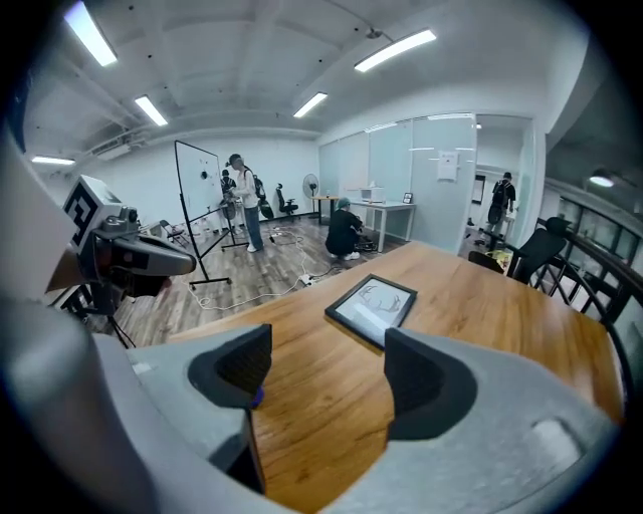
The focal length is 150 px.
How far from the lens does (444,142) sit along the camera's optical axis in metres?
1.788

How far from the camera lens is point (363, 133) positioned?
3.013 metres

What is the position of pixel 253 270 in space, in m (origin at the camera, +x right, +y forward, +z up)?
(-1.003, 2.020, -0.243)

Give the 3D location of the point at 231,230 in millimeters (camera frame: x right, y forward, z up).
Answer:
(-1796, 2646, 443)

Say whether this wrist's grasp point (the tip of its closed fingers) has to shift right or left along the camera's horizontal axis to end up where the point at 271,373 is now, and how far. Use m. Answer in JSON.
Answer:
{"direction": "left", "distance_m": 0.085}

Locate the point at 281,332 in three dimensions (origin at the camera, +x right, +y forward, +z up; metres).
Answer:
(-0.092, 0.298, -0.170)

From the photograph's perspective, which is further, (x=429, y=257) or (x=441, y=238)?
(x=441, y=238)

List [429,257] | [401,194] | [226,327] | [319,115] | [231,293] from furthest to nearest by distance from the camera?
[319,115]
[401,194]
[231,293]
[429,257]
[226,327]

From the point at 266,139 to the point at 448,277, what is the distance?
17.266 ft

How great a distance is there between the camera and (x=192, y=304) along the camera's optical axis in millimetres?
1346

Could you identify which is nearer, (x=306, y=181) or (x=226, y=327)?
(x=226, y=327)

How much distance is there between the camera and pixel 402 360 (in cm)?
6.3

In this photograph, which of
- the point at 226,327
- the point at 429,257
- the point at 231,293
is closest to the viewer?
the point at 226,327

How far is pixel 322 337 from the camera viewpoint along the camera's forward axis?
0.934 feet

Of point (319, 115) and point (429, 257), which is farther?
point (319, 115)

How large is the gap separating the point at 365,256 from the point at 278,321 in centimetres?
214.6

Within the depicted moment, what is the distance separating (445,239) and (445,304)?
269.7 centimetres

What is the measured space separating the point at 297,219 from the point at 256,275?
10.500 ft

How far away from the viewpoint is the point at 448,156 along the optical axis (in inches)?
72.00

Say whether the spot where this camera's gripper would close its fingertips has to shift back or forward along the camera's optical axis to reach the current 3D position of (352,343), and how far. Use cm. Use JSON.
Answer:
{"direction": "forward", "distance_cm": 16.1}

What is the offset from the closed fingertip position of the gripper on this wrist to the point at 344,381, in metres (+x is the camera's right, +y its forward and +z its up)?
(0.038, 0.095, -0.155)

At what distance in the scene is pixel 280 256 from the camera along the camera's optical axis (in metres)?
2.417

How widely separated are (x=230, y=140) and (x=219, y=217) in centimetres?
224.2

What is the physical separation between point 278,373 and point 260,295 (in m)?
1.492

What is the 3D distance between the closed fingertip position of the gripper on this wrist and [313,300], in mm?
292

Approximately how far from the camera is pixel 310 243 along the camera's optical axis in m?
2.886

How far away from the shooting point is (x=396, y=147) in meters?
2.527
